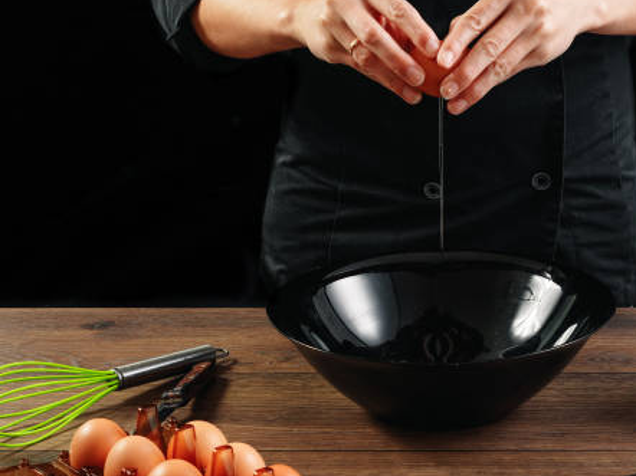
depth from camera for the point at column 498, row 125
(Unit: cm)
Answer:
162.5 cm
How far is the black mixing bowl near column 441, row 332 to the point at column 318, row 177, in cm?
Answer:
39.9 cm
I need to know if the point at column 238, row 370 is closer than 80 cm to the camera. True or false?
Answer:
False
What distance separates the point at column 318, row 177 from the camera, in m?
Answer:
1.669 m
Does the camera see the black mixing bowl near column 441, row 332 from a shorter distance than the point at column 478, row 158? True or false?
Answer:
True
